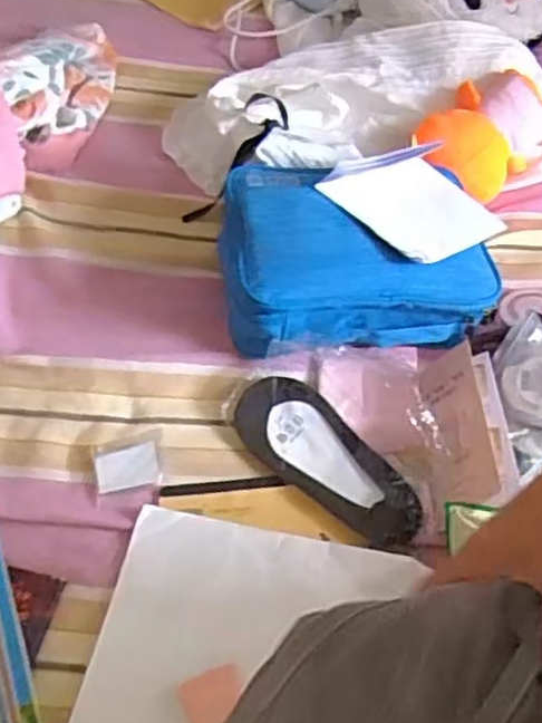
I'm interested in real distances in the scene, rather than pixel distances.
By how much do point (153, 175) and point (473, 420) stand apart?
48.5 cm

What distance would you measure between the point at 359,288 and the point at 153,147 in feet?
1.27

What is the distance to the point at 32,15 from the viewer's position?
1.12m

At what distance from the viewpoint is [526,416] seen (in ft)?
2.43

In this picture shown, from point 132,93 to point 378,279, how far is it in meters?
0.50

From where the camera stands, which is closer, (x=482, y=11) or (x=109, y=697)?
(x=109, y=697)

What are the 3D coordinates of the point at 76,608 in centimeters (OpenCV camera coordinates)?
(-15.8, 20.1, 69.1)

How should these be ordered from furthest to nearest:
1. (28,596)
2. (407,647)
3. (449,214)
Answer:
(449,214) → (28,596) → (407,647)

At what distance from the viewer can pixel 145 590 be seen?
66.1cm

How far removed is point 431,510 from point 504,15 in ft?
2.19

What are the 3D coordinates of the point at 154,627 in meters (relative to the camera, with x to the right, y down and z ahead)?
(-0.088, 0.205, 0.648)

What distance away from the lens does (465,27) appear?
0.91m

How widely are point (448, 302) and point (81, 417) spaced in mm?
371

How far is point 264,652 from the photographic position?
2.151ft

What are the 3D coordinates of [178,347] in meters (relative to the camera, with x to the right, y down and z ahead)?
(-0.092, -0.017, 0.798)

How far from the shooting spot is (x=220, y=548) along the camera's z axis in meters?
0.69

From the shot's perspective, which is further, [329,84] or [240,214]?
[329,84]

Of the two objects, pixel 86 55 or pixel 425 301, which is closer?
pixel 425 301

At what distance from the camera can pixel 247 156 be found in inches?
32.05

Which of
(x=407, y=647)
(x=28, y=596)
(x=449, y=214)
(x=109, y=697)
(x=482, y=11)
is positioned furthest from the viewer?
(x=482, y=11)

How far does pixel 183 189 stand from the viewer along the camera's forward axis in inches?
36.09

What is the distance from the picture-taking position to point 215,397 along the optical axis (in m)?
0.77

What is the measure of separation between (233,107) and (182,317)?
28.2 centimetres
